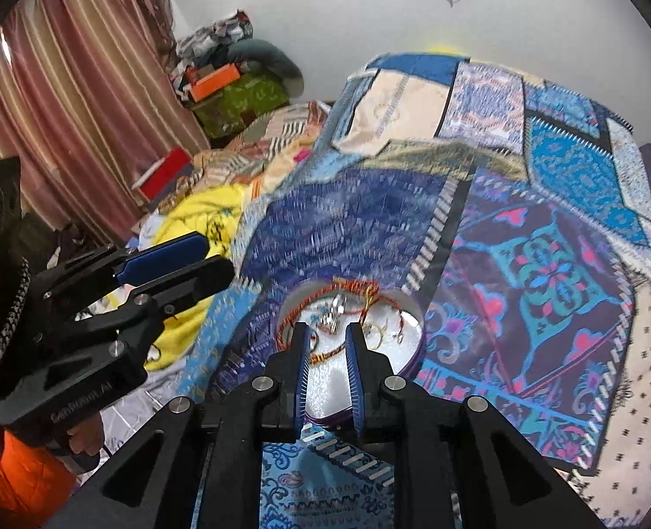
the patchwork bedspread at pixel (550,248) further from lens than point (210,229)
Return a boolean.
false
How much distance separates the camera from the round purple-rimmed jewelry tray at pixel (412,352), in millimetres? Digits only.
150
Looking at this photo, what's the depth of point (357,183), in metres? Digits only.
0.271
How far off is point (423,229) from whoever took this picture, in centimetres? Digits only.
22.3
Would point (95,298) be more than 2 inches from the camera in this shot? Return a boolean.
true
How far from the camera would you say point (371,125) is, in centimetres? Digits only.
45.5
